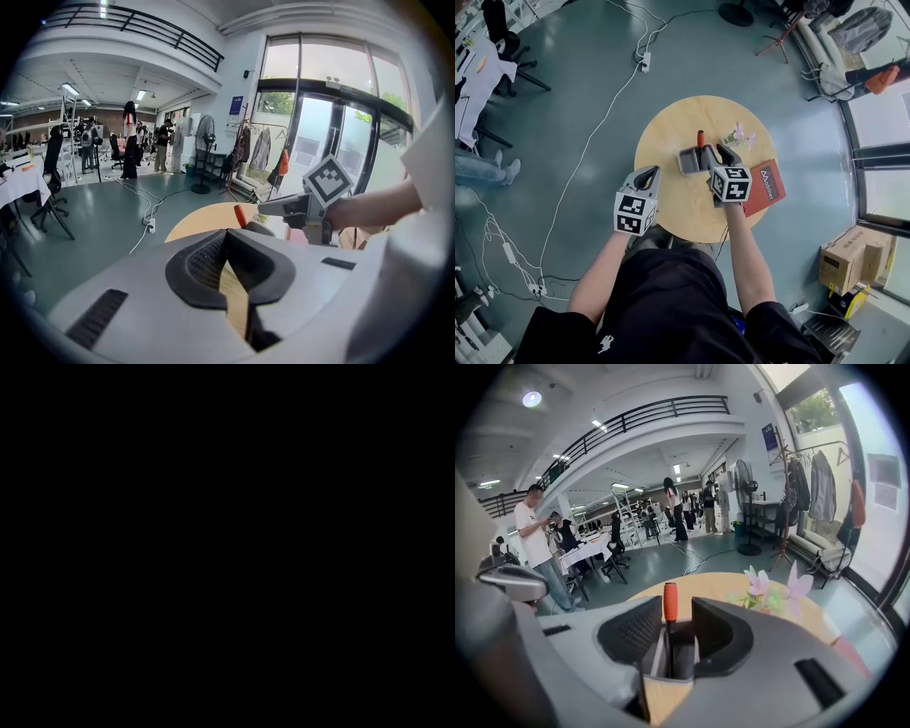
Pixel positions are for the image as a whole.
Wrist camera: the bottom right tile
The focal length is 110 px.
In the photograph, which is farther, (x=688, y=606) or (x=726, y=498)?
(x=726, y=498)

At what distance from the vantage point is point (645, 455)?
8.025 feet

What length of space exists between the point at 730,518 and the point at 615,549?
2791 millimetres

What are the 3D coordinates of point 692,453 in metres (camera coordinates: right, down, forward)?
(0.484, -3.103, 2.928)

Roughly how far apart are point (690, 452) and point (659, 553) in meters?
3.414

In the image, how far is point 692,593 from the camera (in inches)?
12.14

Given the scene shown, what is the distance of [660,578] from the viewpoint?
5.027 feet

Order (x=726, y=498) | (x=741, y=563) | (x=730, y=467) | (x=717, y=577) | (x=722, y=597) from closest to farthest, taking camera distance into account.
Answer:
(x=722, y=597) → (x=717, y=577) → (x=741, y=563) → (x=730, y=467) → (x=726, y=498)

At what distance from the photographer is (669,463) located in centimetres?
315.2

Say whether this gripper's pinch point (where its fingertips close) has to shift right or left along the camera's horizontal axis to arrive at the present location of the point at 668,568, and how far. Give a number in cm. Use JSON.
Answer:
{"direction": "left", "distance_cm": 14.1}

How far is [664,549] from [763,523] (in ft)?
6.942

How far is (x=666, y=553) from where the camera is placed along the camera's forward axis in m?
2.262

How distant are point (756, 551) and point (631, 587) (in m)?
2.033

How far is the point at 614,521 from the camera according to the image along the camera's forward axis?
185.8 centimetres

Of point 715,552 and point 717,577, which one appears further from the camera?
point 715,552

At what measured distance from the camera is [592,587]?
1.542m

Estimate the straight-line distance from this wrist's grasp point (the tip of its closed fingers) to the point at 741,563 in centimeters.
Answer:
161.2

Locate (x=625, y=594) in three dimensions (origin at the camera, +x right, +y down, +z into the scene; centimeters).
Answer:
(-72.5, 67.1, 133.0)

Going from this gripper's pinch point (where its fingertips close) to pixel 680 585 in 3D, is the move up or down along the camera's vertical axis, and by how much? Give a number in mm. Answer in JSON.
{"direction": "down", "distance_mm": 80}

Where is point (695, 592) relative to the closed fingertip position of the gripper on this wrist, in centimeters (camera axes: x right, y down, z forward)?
(6.2, 8.8, 20.4)

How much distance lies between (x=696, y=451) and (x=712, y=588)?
4.141m

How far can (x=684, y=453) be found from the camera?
2.894 metres

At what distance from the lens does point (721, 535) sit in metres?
2.596

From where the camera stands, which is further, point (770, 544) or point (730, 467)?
point (730, 467)

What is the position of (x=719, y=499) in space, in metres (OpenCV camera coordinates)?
(1.211, -1.353, 2.880)

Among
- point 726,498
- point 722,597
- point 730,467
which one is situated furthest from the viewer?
point 726,498

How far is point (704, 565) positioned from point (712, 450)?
153.38 inches
